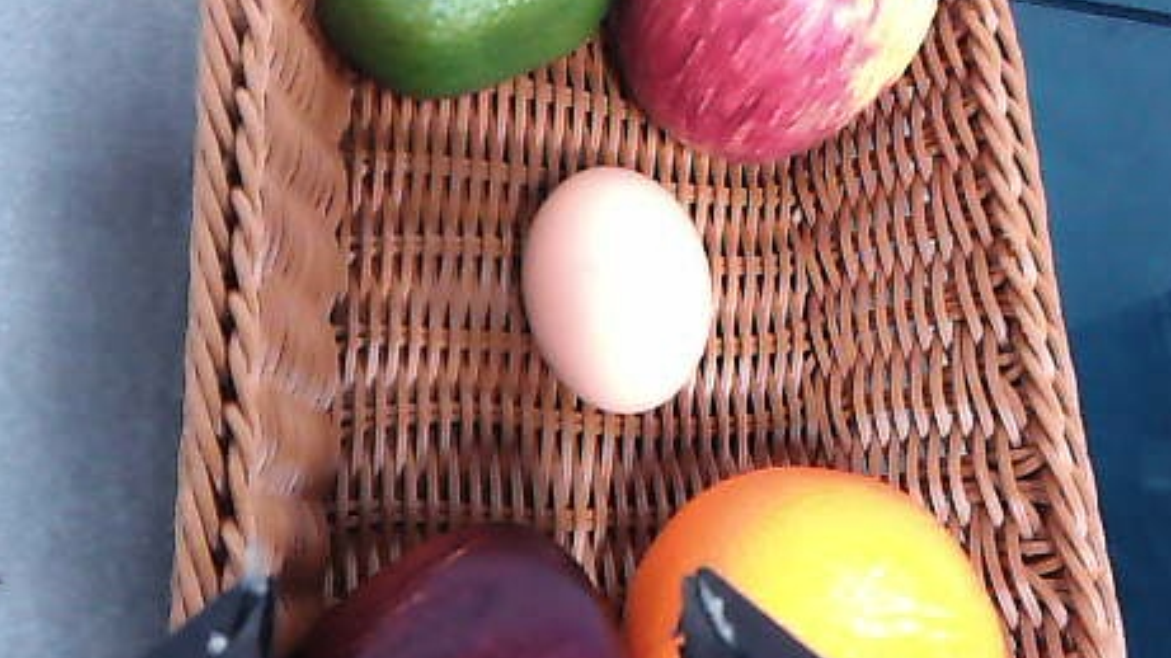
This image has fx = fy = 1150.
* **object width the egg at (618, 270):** 43 millimetres
